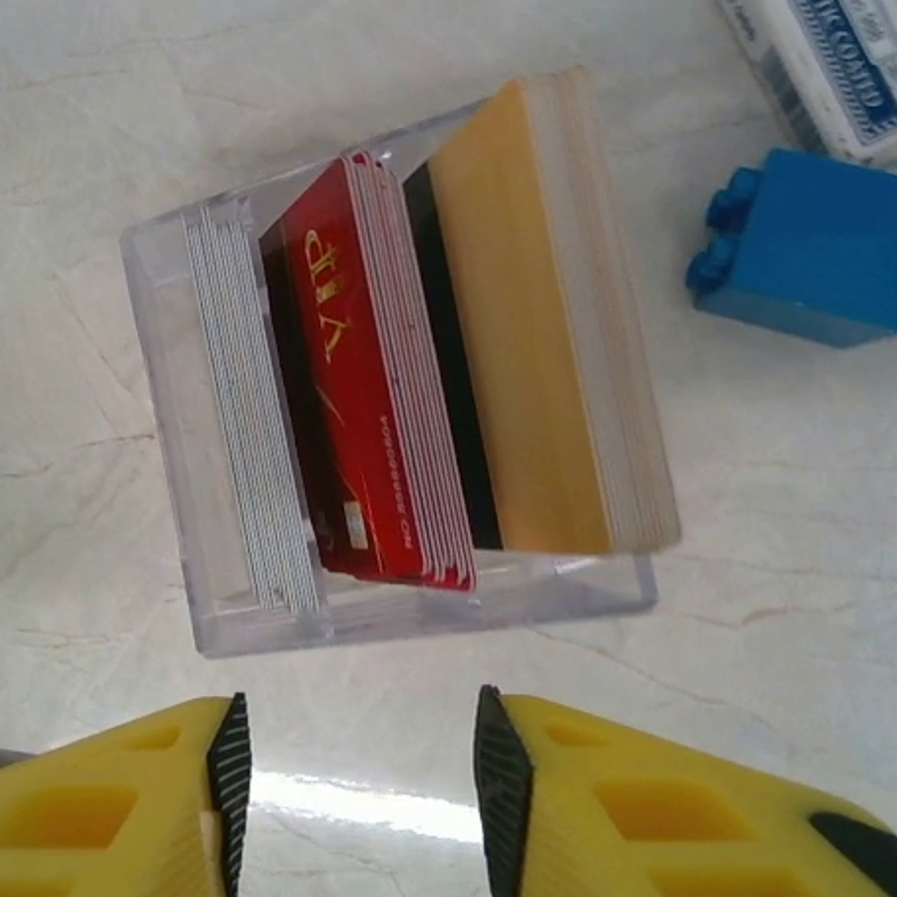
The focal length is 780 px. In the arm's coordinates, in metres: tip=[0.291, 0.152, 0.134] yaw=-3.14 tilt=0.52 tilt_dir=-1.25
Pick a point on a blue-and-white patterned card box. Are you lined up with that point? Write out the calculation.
Blue-and-white patterned card box: pixel (880, 50)
Spot straight below the gripper: (438, 585)
Error right in the picture ≈ 0.104 m
Error up in the picture ≈ 0.126 m
Picture right, in the arm's axes = (cos(yaw), sin(yaw)) = (cos(-3.14), sin(-3.14)) = (-1.000, -0.002)
Picture up, in the arm's axes = (-sin(yaw), cos(yaw)) = (0.002, -1.000)
Move = error right × picture right + error up × picture up = 0.104 × (-1.000, -0.002) + 0.126 × (0.002, -1.000) = (-0.104, -0.126) m
Goal = tip + move = (0.291, 0.152) + (-0.104, -0.126) = (0.187, 0.026) m
Length of the move = √((-0.104)² + (-0.126)²) = 0.163 m
Lined up (within 0.02 m)? 0.163 ≥ 0.02, so no
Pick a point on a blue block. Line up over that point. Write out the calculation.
Blue block: pixel (821, 246)
Spot straight below the gripper: (438, 585)
Error right in the picture ≈ 0.086 m
Error up in the picture ≈ 0.079 m
Picture right, in the arm's axes = (cos(yaw), sin(yaw)) = (cos(-3.14), sin(-3.14)) = (-1.000, -0.002)
Picture up, in the arm's axes = (-sin(yaw), cos(yaw)) = (0.002, -1.000)
Move = error right × picture right + error up × picture up = 0.086 × (-1.000, -0.002) + 0.079 × (0.002, -1.000) = (-0.086, -0.079) m
Goal = tip + move = (0.291, 0.152) + (-0.086, -0.079) = (0.205, 0.073) m
Length of the move = √((-0.086)² + (-0.079)²) = 0.117 m
Lined up before moving (within 0.02 m)? 0.117 ≥ 0.02, so no
